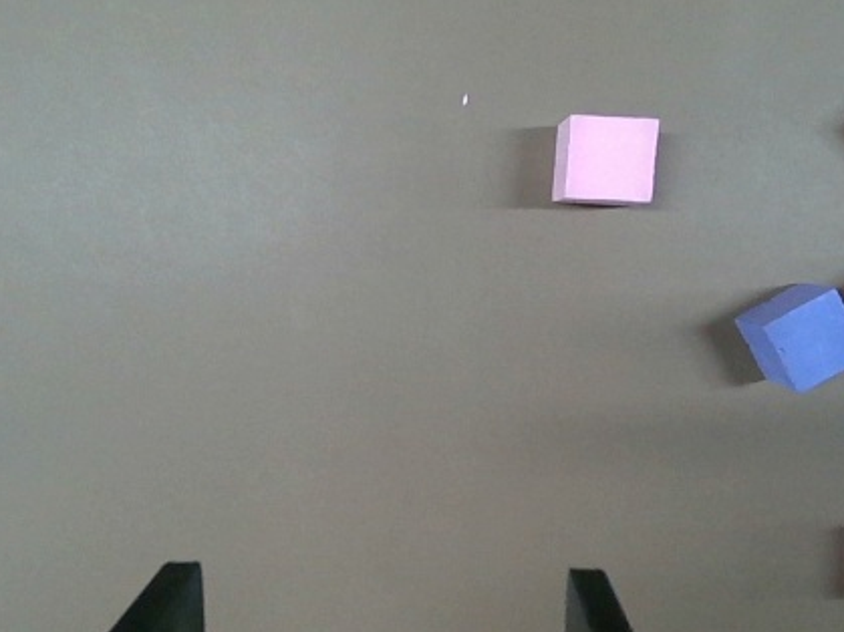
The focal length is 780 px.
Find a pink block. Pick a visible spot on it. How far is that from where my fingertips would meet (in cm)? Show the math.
Where the fingertips would meet: pixel (384, 621), depth: about 16.4 cm
Pink block: pixel (603, 151), depth: about 55.2 cm
Forward = object depth - fingertip depth = 55.2 - 16.4 = 38.8 cm
Right of the fingertips: about 13.0 cm
Down from the fingertips: about -18.6 cm
Distance = sqrt(forward^2 + right^2 + down^2) = sqrt(38.8^2 + 13.0^2 + (-18.6)^2) = 44.9 cm
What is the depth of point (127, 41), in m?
0.602
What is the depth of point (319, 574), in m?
0.649
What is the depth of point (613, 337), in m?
0.630
